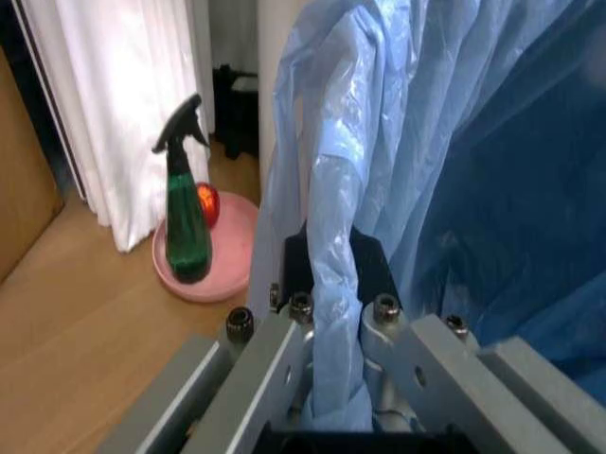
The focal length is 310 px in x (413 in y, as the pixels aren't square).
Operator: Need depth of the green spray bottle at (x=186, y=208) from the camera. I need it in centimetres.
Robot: 49 cm
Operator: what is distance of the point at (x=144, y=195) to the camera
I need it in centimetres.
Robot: 56 cm
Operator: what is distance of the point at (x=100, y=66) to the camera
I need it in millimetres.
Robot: 443 mm
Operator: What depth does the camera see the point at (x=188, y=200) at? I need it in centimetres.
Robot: 49 cm
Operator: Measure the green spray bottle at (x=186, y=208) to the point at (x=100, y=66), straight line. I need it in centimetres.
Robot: 19 cm
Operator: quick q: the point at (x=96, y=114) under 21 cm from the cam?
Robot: no
